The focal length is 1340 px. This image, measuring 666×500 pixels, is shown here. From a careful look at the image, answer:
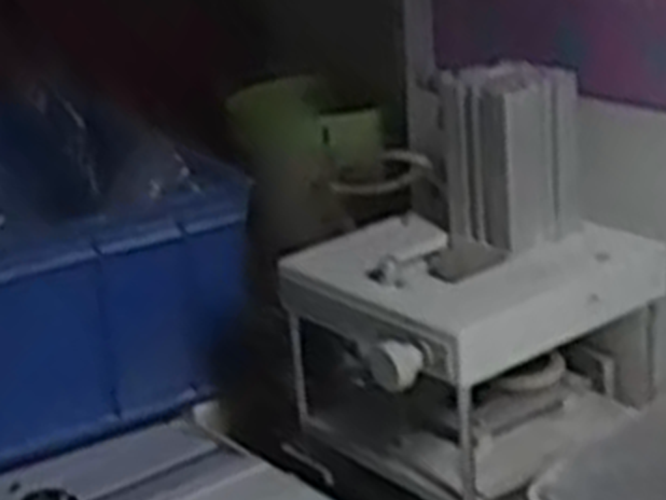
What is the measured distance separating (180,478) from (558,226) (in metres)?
0.229

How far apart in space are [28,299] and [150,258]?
2.81 inches

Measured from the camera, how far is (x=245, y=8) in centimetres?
133.7

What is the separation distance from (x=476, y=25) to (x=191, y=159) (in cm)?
17.1

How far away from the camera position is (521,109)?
0.610 meters

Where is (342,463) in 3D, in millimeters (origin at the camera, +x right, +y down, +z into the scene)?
(5, 106, 666)

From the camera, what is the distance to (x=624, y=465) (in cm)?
47.8

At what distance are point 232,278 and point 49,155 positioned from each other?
17.7 centimetres

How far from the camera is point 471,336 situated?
0.563 m

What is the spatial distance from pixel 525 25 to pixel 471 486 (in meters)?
0.223

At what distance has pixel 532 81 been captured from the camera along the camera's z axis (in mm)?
616

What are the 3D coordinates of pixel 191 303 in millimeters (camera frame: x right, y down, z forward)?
(-79, 29, 743)

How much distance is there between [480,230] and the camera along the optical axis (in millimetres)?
638

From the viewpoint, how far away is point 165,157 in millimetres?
742

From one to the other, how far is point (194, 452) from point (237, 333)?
9.4 centimetres

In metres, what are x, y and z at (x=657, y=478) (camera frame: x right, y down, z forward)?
(0.111, 0.078, 0.467)

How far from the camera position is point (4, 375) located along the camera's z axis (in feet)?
2.290

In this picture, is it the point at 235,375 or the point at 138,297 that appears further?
the point at 235,375

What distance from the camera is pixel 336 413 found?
0.693 meters
